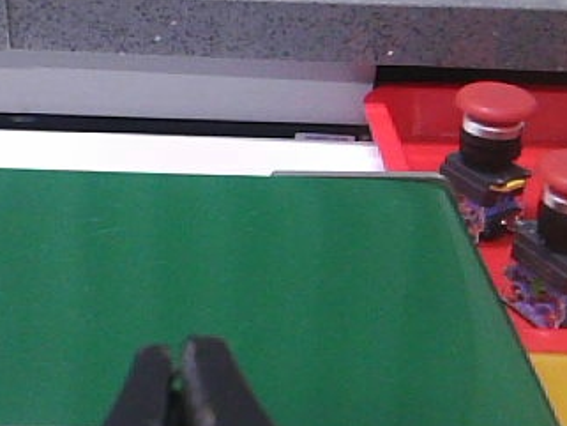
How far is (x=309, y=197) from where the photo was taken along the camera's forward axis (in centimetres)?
36.2

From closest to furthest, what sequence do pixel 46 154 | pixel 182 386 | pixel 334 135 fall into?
1. pixel 182 386
2. pixel 46 154
3. pixel 334 135

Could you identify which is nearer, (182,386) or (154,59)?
(182,386)

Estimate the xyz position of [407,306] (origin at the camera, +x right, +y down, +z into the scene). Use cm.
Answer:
(4.1, 3.2, 30.6)

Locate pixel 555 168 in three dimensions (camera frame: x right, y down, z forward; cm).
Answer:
(11.2, -1.9, 37.9)

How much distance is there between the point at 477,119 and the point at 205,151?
0.174 metres

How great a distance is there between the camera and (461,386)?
27.4cm

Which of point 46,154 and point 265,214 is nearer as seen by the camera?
point 265,214

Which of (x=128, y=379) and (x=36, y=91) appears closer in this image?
(x=128, y=379)

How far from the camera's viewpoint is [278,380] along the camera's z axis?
10.57 inches

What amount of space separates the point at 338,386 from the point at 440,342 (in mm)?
42

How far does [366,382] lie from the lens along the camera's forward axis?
272 millimetres

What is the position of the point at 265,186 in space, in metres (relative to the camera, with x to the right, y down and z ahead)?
(-0.007, -0.011, 0.366)

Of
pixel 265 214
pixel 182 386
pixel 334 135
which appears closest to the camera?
pixel 182 386

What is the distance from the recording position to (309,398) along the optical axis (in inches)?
10.39

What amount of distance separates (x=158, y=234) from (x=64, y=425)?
101mm

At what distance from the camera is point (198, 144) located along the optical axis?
0.543m

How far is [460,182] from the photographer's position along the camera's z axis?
0.455 m

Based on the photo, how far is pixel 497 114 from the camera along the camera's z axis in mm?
427

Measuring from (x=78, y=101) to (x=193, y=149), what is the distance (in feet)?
0.272

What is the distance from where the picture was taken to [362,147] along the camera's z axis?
0.554 meters

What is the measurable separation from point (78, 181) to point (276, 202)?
83 millimetres

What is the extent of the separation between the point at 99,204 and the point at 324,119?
0.247m
